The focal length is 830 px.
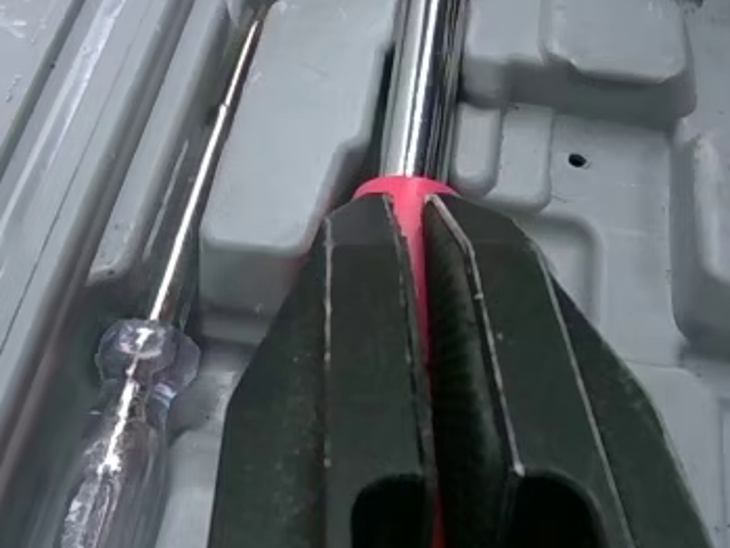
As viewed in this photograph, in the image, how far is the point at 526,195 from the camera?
122mm

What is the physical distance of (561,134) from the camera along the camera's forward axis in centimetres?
12.7

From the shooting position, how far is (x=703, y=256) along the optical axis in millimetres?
109

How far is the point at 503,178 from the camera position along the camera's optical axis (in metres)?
0.123

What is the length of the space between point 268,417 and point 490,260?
3.0cm

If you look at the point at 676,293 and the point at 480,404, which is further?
the point at 676,293

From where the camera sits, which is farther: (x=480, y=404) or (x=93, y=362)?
(x=93, y=362)

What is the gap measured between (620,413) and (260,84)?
80 mm

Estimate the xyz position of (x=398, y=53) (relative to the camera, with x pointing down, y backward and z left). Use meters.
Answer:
(-0.034, -0.124, -0.005)

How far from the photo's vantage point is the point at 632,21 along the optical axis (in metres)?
0.126

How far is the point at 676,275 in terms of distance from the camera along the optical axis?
112 millimetres

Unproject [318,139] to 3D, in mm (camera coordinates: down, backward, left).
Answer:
(-20, -118, 7)

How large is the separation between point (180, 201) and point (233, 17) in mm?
39

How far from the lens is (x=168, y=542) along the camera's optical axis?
0.099 m

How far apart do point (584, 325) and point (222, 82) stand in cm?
8.2

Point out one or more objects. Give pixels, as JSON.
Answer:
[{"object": "clear-handled screwdriver", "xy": [147, 377]}]

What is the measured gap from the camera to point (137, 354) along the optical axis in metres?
0.105
